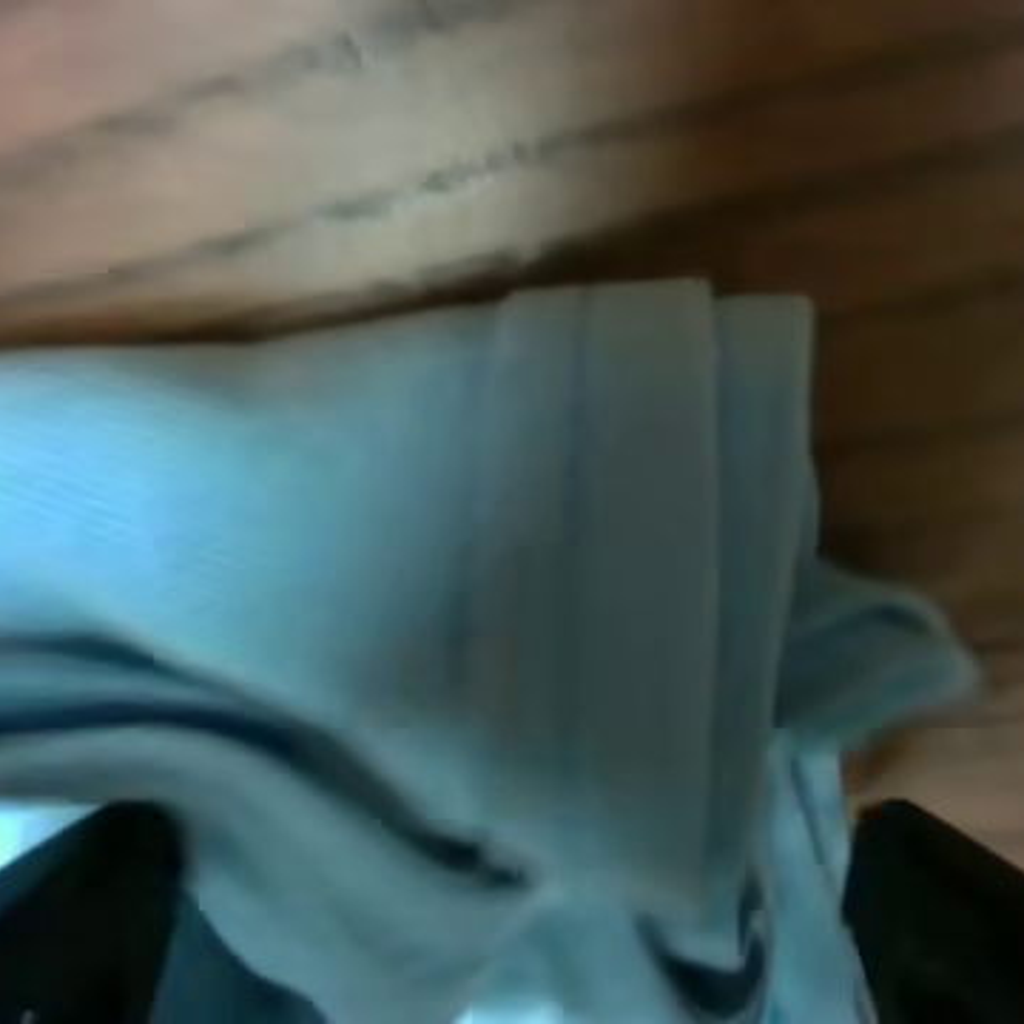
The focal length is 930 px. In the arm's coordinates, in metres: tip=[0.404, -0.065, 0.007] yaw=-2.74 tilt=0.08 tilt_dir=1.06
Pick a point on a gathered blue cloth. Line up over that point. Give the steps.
Gathered blue cloth: pixel (322, 541)
Where the gripper would land: (507, 847)
Error right in the picture ≈ -0.016 m
Error up in the picture ≈ 0.036 m
Picture right, in the arm's axes = (cos(yaw), sin(yaw)) = (cos(-2.74), sin(-2.74)) = (-0.920, -0.391)
Picture up, in the arm's axes = (-sin(yaw), cos(yaw)) = (0.391, -0.920)
Move = error right × picture right + error up × picture up = -0.016 × (-0.920, -0.391) + 0.036 × (0.391, -0.920) = (0.029, -0.027) m
New position = tip + move = (0.404, -0.065) + (0.029, -0.027) = (0.433, -0.092) m
Distance to move = √(0.029² + (-0.027)²) = 0.040 m
Lined up before the move (within 0.02 m)? 0.040 ≥ 0.02, so no
